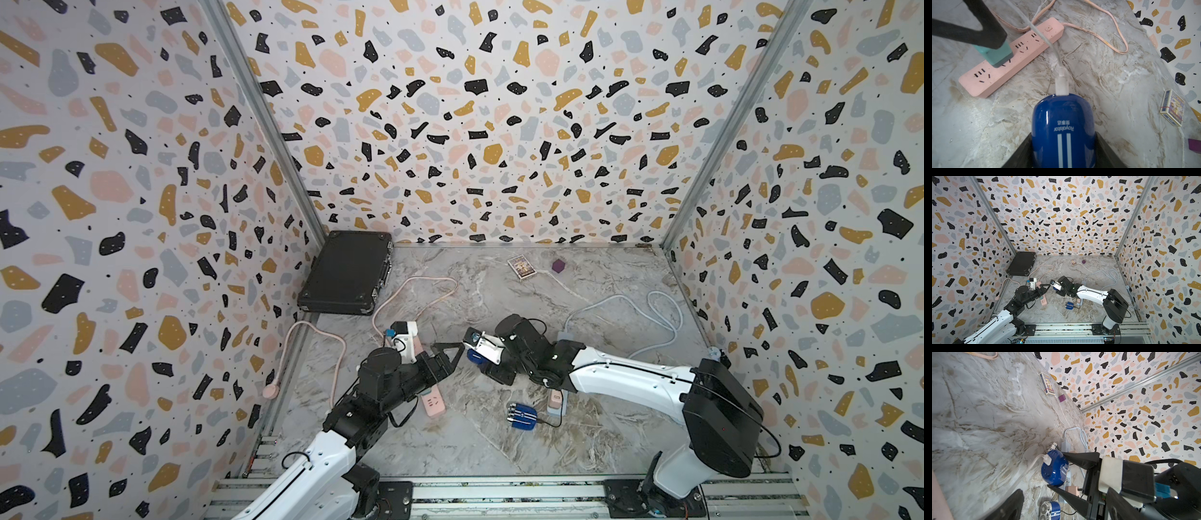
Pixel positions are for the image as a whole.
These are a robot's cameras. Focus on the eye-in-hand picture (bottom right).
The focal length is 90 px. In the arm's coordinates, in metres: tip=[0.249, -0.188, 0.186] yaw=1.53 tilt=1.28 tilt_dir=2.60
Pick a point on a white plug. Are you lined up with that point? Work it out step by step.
White plug: pixel (1048, 460)
Spot straight below the gripper: (986, 495)
Error right in the picture ≈ 0.016 m
Error up in the picture ≈ 0.043 m
Picture right, in the arm's axes = (cos(yaw), sin(yaw)) = (cos(1.53), sin(1.53)) = (0.041, 0.999)
Picture up, in the arm's axes = (-sin(yaw), cos(yaw)) = (-0.999, 0.041)
Move = error right * picture right + error up * picture up = 0.016 * (0.041, 0.999) + 0.043 * (-0.999, 0.041) = (-0.042, 0.018) m
Goal = tip + move = (0.249, -0.188) + (-0.042, 0.018) = (0.207, -0.170) m
Distance to move = sqrt((-0.042)^2 + 0.018^2) = 0.046 m
Lined up (within 0.02 m)? 0.046 >= 0.02, so no
